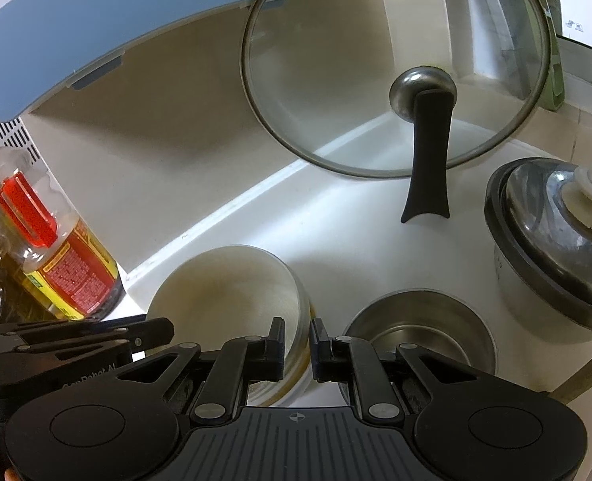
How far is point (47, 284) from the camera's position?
262 mm

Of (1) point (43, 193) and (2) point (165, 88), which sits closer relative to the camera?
(2) point (165, 88)

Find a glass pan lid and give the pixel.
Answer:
[397,78]

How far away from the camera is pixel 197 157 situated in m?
0.286

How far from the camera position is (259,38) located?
259 millimetres

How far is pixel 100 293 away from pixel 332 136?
14.58 inches

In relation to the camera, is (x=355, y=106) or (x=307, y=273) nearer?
(x=307, y=273)

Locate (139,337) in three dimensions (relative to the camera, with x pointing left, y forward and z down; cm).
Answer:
(9.0, 14.8, 5.5)

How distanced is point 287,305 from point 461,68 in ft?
1.359

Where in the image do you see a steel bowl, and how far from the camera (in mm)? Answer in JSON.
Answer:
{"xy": [420, 329], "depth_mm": 220}

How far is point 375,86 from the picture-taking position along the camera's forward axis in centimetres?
39.1

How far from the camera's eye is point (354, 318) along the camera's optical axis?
19.9cm

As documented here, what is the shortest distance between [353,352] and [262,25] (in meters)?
0.316

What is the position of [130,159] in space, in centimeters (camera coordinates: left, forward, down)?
(15.5, 24.3, -7.8)

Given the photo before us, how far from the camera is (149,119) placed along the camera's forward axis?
0.236m

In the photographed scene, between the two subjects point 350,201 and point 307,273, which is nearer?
point 307,273

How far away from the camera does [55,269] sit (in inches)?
10.31

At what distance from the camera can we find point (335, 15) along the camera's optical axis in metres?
0.296

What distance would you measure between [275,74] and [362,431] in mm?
328
